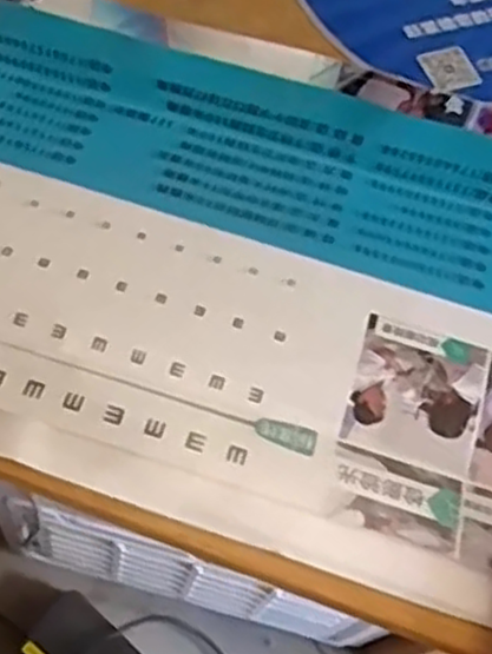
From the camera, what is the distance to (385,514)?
29.2 cm

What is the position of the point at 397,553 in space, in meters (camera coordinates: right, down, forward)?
(0.049, 0.075, 0.287)

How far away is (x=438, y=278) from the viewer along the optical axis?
0.337 metres

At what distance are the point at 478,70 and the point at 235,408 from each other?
0.675ft

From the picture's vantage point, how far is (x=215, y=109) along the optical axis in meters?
0.352

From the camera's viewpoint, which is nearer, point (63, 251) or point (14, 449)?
point (14, 449)

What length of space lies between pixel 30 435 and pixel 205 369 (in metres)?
0.067

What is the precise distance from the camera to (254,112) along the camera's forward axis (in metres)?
0.351

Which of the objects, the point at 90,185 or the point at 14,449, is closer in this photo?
the point at 14,449

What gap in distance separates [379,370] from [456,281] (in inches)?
2.11

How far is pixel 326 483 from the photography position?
293mm

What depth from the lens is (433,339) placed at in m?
0.322

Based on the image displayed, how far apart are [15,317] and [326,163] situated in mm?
144

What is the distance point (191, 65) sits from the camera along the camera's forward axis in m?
0.342

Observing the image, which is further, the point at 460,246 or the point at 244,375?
the point at 460,246

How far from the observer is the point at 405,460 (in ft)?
0.998

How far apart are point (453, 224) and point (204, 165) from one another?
0.344 ft

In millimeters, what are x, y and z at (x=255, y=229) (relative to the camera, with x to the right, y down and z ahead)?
(3, -39, 337)

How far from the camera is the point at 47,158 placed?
0.336 metres

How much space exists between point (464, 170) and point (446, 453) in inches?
4.58

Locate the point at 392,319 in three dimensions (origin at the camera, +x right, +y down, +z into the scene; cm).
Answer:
(5.5, -0.3, 32.4)
